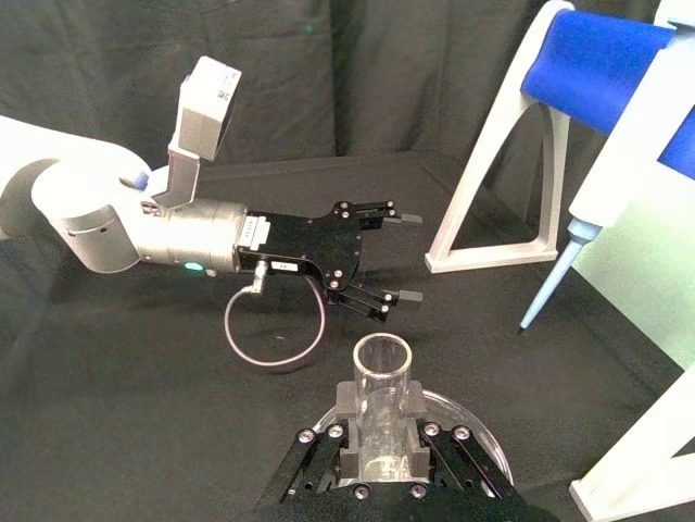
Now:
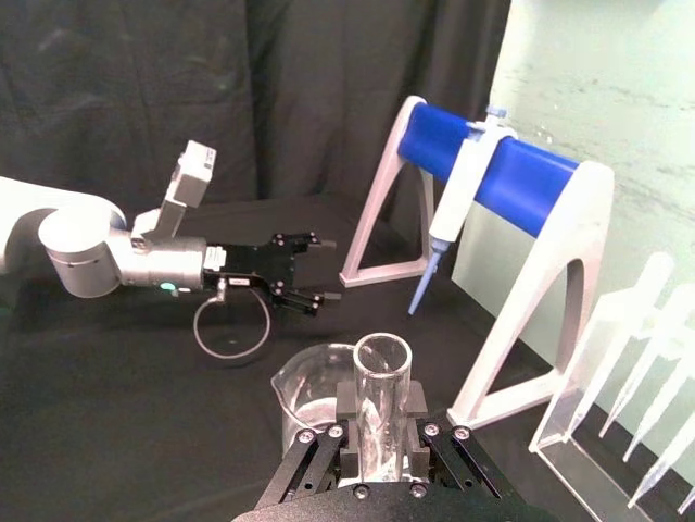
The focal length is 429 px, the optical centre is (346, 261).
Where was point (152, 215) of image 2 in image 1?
[164, 172]
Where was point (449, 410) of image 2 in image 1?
[575, 483]
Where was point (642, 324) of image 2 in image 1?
out of view
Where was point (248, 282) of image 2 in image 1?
[296, 267]
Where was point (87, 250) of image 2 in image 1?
[87, 215]
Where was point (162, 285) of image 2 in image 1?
[186, 265]
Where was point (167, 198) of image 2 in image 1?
[172, 146]
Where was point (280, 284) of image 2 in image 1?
[338, 274]
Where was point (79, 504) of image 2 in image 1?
out of view
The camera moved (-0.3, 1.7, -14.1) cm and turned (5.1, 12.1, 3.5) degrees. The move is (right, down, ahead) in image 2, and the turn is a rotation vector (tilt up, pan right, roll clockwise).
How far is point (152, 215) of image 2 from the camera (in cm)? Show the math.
Match in image 1: (164, 172)
Lens distortion: small
With the camera's turn undone = (164, 172) rotated by (-5.1, -12.1, -3.5) degrees = (44, 218)
Disparity in x = 44 - 152 = -108 px
Pixels from centre = 44 - 346 = -302 px
Depth = (focal length × move right - pixels from centre × move ahead) / disparity = (429 × (-0.3) - (-302) × (-14.1)) / (-108) = (-128.7 - 4258.2) / (-108) = -4386.9 / (-108) = 40.6 cm
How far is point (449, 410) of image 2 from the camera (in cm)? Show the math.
Match in image 1: (575, 483)
Lens distortion: small
With the camera's turn undone = (575, 483) rotated by (-5.1, -12.1, -3.5) degrees = (490, 500)
Disparity in y = 500 - 410 = 90 px
Pixels from centre = 500 - 261 = 239 px
Depth = (focal length × move down - pixels from centre × move ahead) / disparity = (429 × 1.7 - 239 × (-14.1)) / 90 = (729.3 - (-3369.9)) / 90 = 4099.2 / 90 = 45.5 cm
